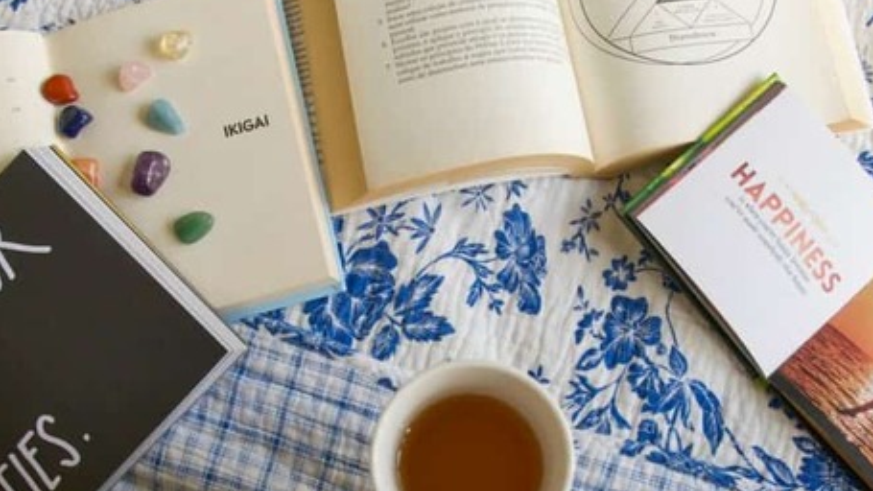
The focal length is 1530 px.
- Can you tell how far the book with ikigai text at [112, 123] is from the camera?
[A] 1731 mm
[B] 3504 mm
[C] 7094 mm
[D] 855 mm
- D
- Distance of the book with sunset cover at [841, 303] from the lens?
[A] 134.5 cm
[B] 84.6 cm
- B
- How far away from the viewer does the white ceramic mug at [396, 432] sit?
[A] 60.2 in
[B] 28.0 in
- B
